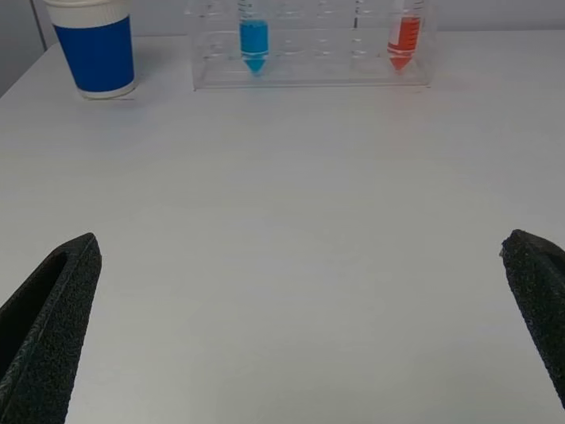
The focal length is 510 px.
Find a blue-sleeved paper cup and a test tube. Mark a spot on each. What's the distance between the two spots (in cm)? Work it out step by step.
Blue-sleeved paper cup: pixel (87, 5), depth ~ 43.9 cm
Test tube: pixel (253, 22), depth ~ 50.1 cm
Offset across the image ~ 14.2 cm
Depth offset = 50.1 - 43.9 = 6.2 cm
Straight-line distance = sqrt(offset across the image**2 + depth offset**2) = sqrt(14.2**2 + 6.2**2) = 15.5 cm
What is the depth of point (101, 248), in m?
0.331
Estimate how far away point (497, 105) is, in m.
0.479
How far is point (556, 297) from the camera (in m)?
0.097
